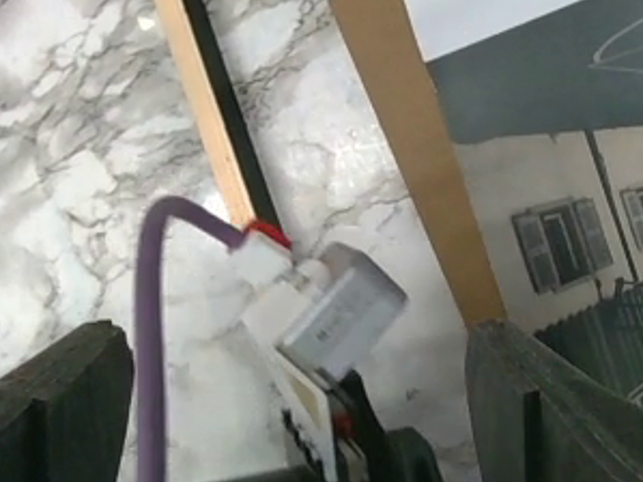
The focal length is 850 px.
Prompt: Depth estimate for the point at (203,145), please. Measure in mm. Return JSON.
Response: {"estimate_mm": 429}

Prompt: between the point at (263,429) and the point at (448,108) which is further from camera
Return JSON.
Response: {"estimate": "point at (263,429)"}

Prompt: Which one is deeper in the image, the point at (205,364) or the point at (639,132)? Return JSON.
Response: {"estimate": "point at (205,364)"}

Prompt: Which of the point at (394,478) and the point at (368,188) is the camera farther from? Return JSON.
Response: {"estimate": "point at (368,188)"}

